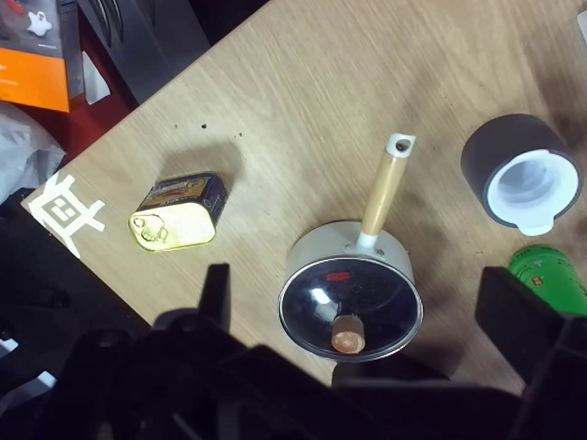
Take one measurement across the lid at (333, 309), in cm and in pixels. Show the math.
Physical size ≈ 16.8 cm
Edge pixels: (279, 309), (421, 309)
Size in the image = 421 - 279 = 142 px
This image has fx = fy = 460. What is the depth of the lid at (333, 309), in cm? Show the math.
Distance = focal length × physical size / size in the image = 460 × 16.8 / 142 = 54.4 cm
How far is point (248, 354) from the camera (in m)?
0.10
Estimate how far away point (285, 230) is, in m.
0.60
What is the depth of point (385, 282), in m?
0.51
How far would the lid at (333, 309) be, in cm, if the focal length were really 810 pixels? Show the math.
Distance = focal length × physical size / size in the image = 810 × 16.8 / 142 = 95.8 cm
